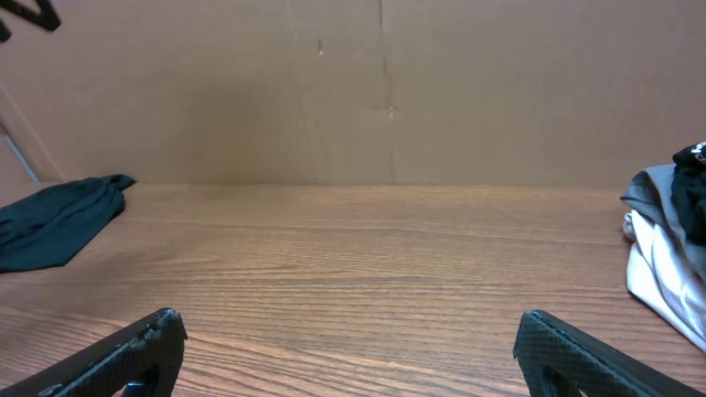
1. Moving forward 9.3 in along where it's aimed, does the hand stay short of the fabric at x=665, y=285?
no
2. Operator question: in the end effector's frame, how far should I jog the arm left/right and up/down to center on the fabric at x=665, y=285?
right 11.1 in; down 5.2 in
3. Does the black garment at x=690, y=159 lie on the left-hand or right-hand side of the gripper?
right
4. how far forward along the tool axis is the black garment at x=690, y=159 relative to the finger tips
10.1 in
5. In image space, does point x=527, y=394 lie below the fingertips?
yes
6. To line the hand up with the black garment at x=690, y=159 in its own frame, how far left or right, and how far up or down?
right 12.8 in; down 1.5 in
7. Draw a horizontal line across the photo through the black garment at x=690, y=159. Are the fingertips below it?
yes
